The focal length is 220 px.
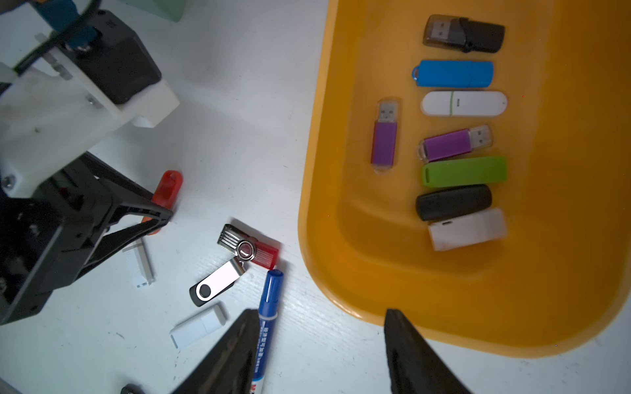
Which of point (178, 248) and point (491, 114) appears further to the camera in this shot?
point (178, 248)

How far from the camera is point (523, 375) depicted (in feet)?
0.562

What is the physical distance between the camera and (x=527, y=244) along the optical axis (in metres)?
0.157

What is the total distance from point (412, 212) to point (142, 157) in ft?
0.845

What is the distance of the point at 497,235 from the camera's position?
0.165 m

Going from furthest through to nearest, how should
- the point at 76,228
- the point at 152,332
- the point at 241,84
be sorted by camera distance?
the point at 152,332
the point at 241,84
the point at 76,228

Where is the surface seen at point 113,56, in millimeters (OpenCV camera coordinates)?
(-102, -66, 112)

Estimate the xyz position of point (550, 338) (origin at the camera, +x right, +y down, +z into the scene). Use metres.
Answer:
(0.119, 0.067, 0.111)

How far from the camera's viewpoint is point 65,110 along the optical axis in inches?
4.39

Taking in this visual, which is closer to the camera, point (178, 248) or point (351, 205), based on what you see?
point (351, 205)

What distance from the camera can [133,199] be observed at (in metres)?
0.162

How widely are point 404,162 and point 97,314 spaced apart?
0.341 meters

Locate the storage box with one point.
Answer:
[341, 273]

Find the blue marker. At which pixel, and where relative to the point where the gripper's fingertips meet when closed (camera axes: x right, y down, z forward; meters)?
(269, 300), offset (-0.039, 0.032, 0.092)

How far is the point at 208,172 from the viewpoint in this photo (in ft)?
0.692

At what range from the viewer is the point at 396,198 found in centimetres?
17.9

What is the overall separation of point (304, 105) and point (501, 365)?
253 mm

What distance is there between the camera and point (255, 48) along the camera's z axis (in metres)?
0.198

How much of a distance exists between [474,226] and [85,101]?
255 mm
